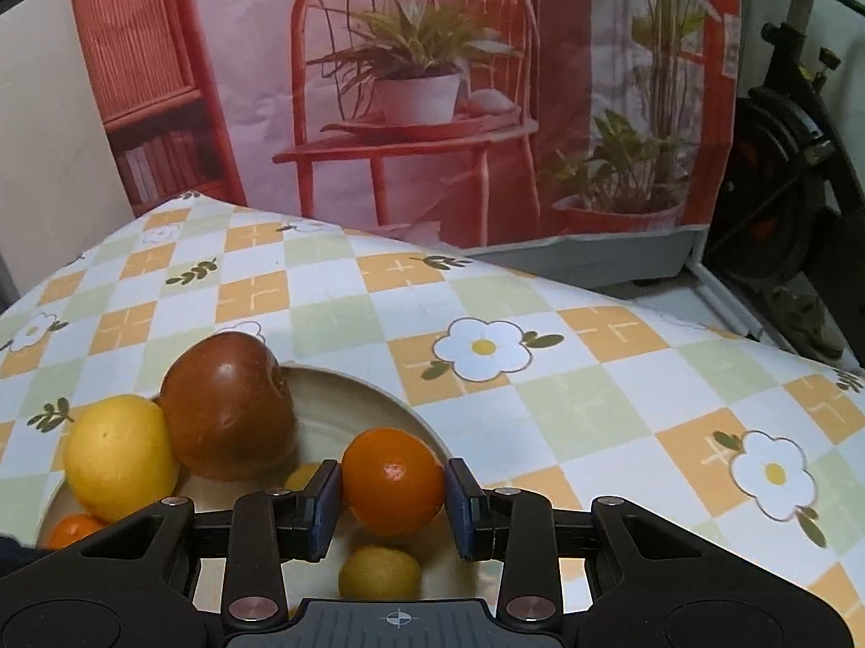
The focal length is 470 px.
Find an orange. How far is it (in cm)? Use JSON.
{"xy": [391, 476], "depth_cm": 13.6}
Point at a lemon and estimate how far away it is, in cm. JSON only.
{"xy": [122, 467], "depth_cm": 16.3}
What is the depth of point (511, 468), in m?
0.204
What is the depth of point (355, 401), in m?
0.217
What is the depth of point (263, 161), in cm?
70.7
